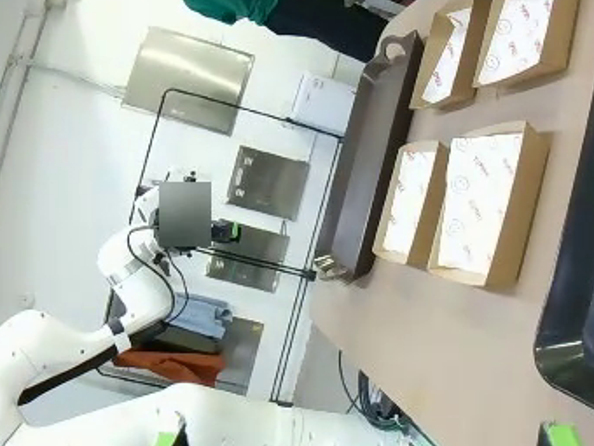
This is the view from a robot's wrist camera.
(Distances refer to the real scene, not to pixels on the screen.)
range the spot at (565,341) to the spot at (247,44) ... 4.0 metres
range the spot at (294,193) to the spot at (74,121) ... 1.6 metres
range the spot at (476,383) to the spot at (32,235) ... 3.9 metres
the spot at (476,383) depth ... 0.5 metres
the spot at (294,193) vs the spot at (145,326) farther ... the spot at (294,193)
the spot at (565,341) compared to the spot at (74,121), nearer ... the spot at (565,341)
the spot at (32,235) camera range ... 4.0 metres
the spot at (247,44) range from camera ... 4.2 metres
